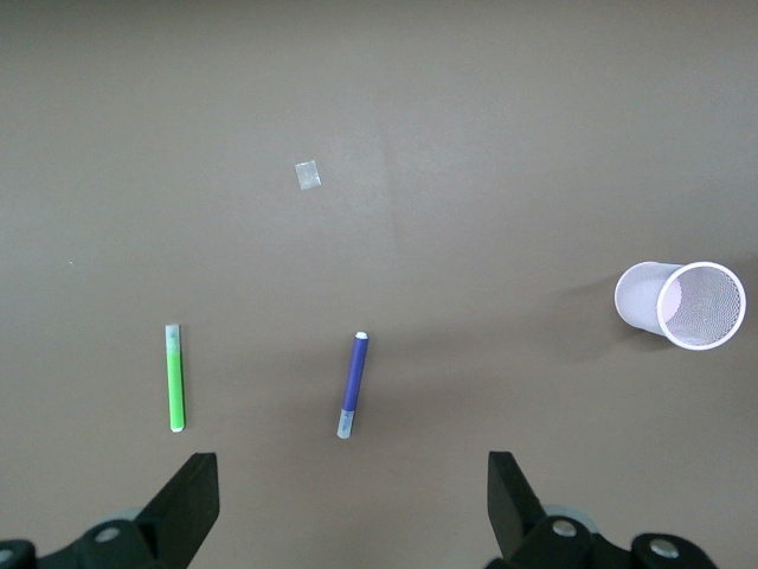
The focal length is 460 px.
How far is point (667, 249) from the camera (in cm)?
53.0
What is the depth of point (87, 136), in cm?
51.4
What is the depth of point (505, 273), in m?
0.534
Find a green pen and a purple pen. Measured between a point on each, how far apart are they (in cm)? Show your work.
Green pen: at (175, 377), depth: about 54.0 cm
Purple pen: at (352, 384), depth: about 54.2 cm
Offset in the image plane: about 20.9 cm
Depth offset = 54.2 - 54.0 = 0.2 cm
Total distance = sqrt(offset in the image plane^2 + depth offset^2) = sqrt(20.9^2 + 0.2^2) = 20.9 cm
